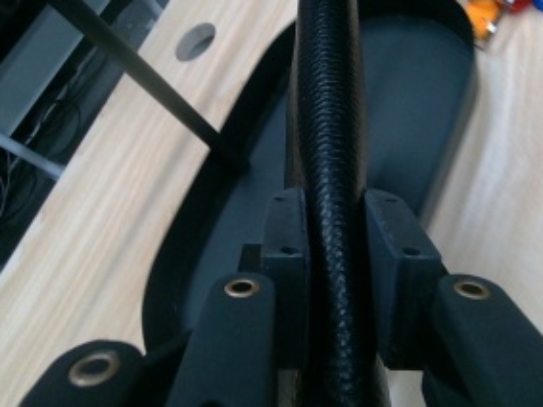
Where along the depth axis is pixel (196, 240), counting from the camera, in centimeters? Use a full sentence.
From the lens, pixel (196, 240) is about 29.5 centimeters away.
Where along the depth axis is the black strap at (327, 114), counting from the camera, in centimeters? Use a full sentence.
From the lens, the black strap at (327, 114) is about 12.1 centimeters away.
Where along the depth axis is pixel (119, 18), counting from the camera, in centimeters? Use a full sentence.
From the lens, pixel (119, 18) is about 165.6 centimeters away.
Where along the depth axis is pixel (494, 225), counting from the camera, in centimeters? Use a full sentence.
From the lens, pixel (494, 225) is about 21.3 centimeters away.
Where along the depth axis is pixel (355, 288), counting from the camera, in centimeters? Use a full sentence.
From the lens, pixel (355, 288) is about 9.2 centimeters away.
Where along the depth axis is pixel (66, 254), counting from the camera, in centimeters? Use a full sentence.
From the lens, pixel (66, 254) is about 37.4 centimeters away.
